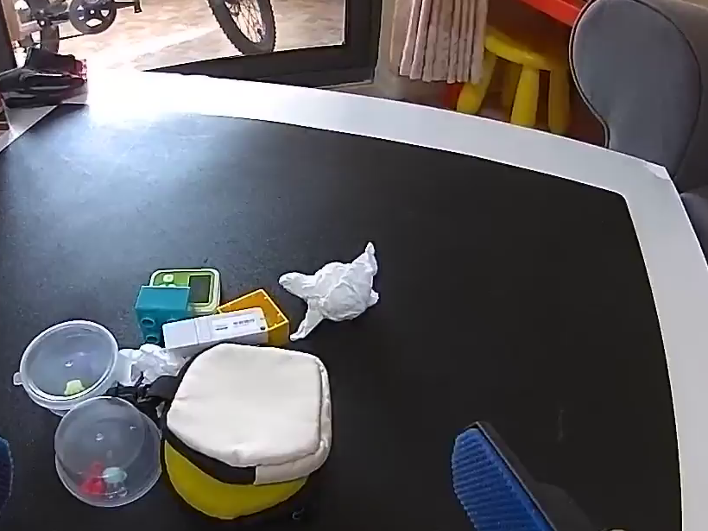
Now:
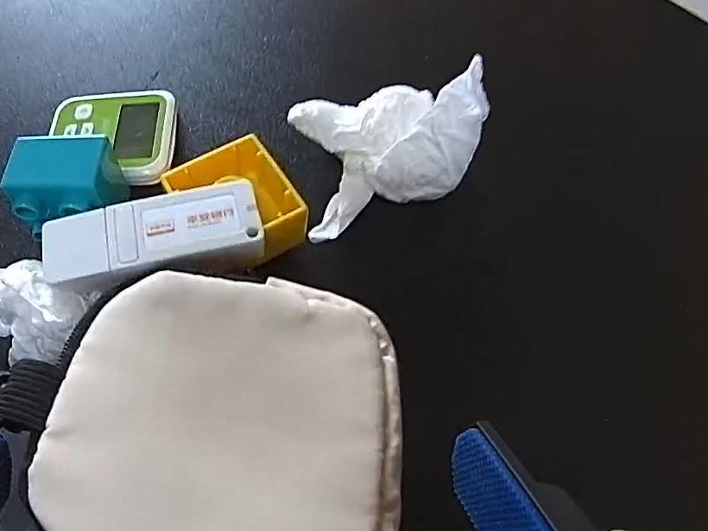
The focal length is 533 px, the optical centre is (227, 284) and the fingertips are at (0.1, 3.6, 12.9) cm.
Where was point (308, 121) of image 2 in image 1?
[289, 283]
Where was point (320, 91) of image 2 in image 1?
[296, 267]
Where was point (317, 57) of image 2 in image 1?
[297, 249]
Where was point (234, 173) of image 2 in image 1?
[253, 305]
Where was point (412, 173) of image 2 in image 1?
[341, 304]
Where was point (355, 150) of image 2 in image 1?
[313, 296]
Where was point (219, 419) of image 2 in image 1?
[251, 392]
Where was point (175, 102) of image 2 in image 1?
[219, 275]
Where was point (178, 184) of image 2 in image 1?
[226, 310]
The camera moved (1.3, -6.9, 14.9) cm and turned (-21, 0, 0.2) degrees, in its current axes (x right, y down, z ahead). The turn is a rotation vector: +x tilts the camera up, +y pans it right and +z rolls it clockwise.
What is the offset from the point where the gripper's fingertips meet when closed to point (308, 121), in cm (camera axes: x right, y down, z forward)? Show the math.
In image 1: (289, 283)
Lens distortion: too large to triangulate
Depth ≈ 15.8 cm
Right of the camera ≈ 2.5 cm
Down from the camera ≈ -5.0 cm
Offset = (right, down, depth) − fingertips = (2.5, -5.0, 15.8) − (0.1, 3.6, 12.9) = (2.4, -8.6, 2.9) cm
Would the fingertips close on that exact spot? no
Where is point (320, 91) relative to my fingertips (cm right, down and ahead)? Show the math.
In image 1: (296, 267)
Lens distortion: too large to triangulate
Depth ≈ 19.1 cm
Right of the camera ≈ 3.5 cm
Down from the camera ≈ -7.4 cm
Offset = (right, down, depth) − fingertips = (3.5, -7.4, 19.1) − (0.1, 3.6, 12.9) = (3.4, -11.0, 6.2) cm
Would the fingertips close on that exact spot? no
